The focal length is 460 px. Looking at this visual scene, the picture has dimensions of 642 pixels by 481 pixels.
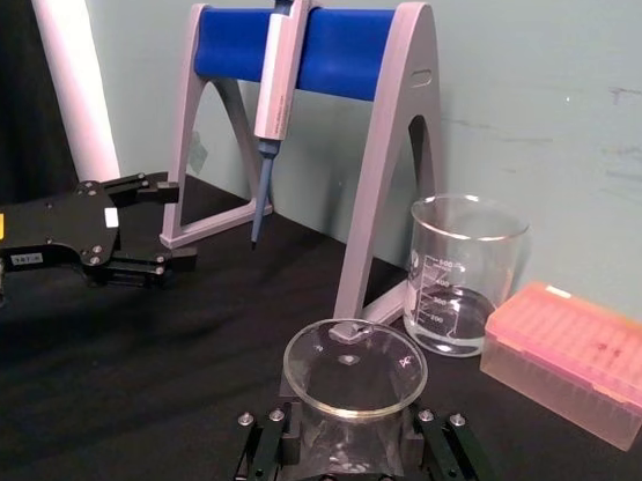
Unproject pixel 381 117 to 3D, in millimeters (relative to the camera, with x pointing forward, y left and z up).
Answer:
(337, -45, 92)

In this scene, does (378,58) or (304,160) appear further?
(304,160)

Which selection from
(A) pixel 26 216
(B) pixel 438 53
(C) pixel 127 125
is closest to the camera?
(A) pixel 26 216

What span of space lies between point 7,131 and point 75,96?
145 millimetres

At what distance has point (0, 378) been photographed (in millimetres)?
360

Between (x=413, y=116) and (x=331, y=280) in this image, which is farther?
(x=331, y=280)

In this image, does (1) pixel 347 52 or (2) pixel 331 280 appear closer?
(1) pixel 347 52

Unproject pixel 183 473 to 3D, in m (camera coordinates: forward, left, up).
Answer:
(0.288, 0.087, -0.147)

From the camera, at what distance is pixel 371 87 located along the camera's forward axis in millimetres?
349

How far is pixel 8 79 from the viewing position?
852 mm

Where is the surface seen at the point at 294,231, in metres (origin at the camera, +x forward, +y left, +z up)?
(0.607, 0.035, 0.012)

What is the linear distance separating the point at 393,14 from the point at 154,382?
335 millimetres

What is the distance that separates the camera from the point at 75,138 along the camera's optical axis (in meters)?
0.973

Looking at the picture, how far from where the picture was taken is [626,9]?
0.304 meters

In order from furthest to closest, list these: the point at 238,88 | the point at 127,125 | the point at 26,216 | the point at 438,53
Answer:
the point at 127,125 → the point at 238,88 → the point at 438,53 → the point at 26,216

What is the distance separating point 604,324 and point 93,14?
998 millimetres

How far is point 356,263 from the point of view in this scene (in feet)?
1.214

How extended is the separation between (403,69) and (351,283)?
170 mm

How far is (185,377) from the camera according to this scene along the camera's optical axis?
0.364 meters

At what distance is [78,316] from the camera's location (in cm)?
43.3

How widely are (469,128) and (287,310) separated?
0.242 metres

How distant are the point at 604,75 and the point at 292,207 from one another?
1.319ft

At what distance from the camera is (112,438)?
12.24 inches
